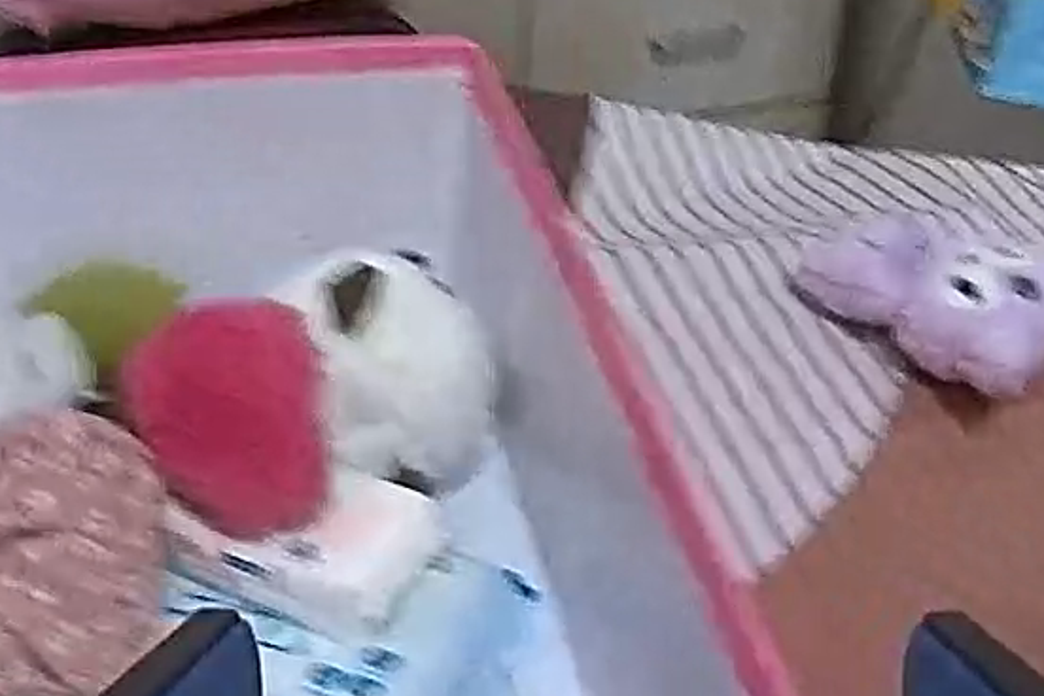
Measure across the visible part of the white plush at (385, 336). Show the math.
Physical span ≈ 7.9 cm
Endpoints: (353, 248), (445, 494)
Apparent span = √((445 − 353)² + (494 − 248)²) = 263 px
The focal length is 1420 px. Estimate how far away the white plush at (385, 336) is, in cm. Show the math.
Depth = focal length × physical span ÷ apparent span = 1420 × 7.9 ÷ 263 = 42.7 cm
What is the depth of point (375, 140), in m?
0.46
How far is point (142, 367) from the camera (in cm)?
35.0
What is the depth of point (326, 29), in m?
1.02
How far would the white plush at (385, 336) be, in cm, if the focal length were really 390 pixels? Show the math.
Depth = focal length × physical span ÷ apparent span = 390 × 7.9 ÷ 263 = 11.7 cm
